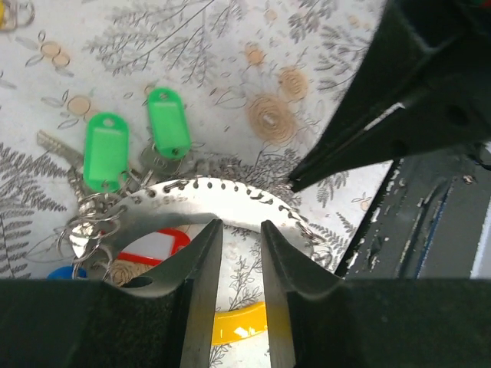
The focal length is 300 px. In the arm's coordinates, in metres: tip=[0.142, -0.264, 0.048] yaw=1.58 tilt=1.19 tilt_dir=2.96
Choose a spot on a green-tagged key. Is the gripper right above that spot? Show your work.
Green-tagged key: at (166, 109)
Where the gripper would land: (212, 233)
Error right in the image ≈ -0.034 m
Error up in the image ≈ 0.075 m
Image right, in the arm's axes = (cos(yaw), sin(yaw)) = (cos(1.58), sin(1.58)) = (-0.009, 1.000)
Image up, in the arm's axes = (-sin(yaw), cos(yaw)) = (-1.000, -0.009)
Move = error right × image right + error up × image up = -0.034 × (-0.009, 1.000) + 0.075 × (-1.000, -0.009) = (-0.075, -0.035) m
Goal = tip + move = (0.142, -0.264) + (-0.075, -0.035) = (0.067, -0.299) m
Distance to move = √((-0.075)² + (-0.035)²) = 0.083 m
Lined up (within 0.02 m)? 0.083 ≥ 0.02, so no
